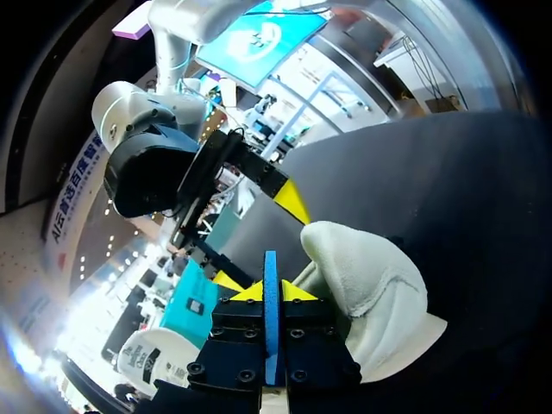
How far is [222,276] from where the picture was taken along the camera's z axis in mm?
164

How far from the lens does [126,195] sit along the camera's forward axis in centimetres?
9.9

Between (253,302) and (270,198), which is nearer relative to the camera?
(253,302)

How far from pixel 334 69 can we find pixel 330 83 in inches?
34.64

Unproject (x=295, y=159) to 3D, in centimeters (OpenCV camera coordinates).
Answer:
(8.6, -21.7, 73.6)

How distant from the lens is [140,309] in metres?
3.800

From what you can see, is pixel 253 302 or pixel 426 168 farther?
pixel 426 168

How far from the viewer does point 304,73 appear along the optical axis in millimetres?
2797

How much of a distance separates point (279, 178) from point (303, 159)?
1.771 feet

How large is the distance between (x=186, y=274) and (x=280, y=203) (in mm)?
568

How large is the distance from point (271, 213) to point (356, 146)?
13.52 inches

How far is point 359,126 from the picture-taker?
203.7 centimetres

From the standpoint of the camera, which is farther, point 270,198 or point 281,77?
point 281,77

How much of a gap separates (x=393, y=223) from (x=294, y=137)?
418.4cm

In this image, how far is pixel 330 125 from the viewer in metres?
1.406

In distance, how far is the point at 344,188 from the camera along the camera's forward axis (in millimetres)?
307

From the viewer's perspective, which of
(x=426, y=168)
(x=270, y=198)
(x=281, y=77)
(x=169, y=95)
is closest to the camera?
(x=426, y=168)

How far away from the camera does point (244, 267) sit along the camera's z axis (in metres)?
0.516

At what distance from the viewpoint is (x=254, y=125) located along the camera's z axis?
9.318 ft

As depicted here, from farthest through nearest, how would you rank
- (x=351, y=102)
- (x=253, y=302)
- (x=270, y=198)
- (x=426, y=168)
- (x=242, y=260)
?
(x=351, y=102) → (x=270, y=198) → (x=242, y=260) → (x=426, y=168) → (x=253, y=302)

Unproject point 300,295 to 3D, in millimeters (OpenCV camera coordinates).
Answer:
(16, 51, 101)

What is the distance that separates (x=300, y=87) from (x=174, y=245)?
13.514 ft

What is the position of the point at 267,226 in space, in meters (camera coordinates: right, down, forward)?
(-0.021, 0.045, 0.546)
